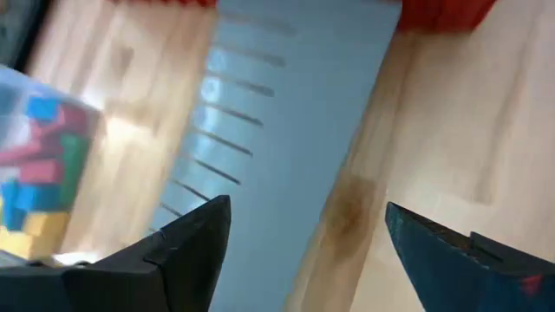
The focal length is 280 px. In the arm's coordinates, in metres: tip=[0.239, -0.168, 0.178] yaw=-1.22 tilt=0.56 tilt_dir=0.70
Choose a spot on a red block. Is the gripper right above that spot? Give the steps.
Red block: pixel (41, 172)
Going straight down, the gripper lands at: (330, 208)
Offset right in the image ≈ -0.347 m
Offset up in the image ≈ 0.046 m
Image right, in the arm's axes = (cos(yaw), sin(yaw)) = (cos(-1.22), sin(-1.22)) = (0.344, -0.939)
Image up, in the arm's axes = (-sin(yaw), cos(yaw)) = (0.939, 0.344)
Move = offset right · image right + offset up · image up = -0.347 · (0.344, -0.939) + 0.046 · (0.939, 0.344) = (-0.076, 0.342) m
Target = tip + move = (0.239, -0.168) + (-0.076, 0.342) = (0.163, 0.174) m
Length of the move = √((-0.076)² + 0.342²) = 0.350 m
Lined up (within 0.02 m)? 0.350 ≥ 0.02, so no
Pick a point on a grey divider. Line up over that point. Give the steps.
Grey divider: pixel (296, 56)
Going straight down, the gripper lands at: (330, 208)
Offset right in the image ≈ -0.027 m
Offset up in the image ≈ 0.155 m
Image right, in the arm's axes = (cos(yaw), sin(yaw)) = (cos(-1.22), sin(-1.22)) = (0.344, -0.939)
Image up, in the arm's axes = (-sin(yaw), cos(yaw)) = (0.939, 0.344)
Move = offset right · image right + offset up · image up = -0.027 · (0.344, -0.939) + 0.155 · (0.939, 0.344) = (0.136, 0.079) m
Target = tip + move = (0.239, -0.168) + (0.136, 0.079) = (0.375, -0.089) m
Length of the move = √(0.136² + 0.079²) = 0.157 m
Lined up to begin with (within 0.02 m)? 0.157 ≥ 0.02, so no
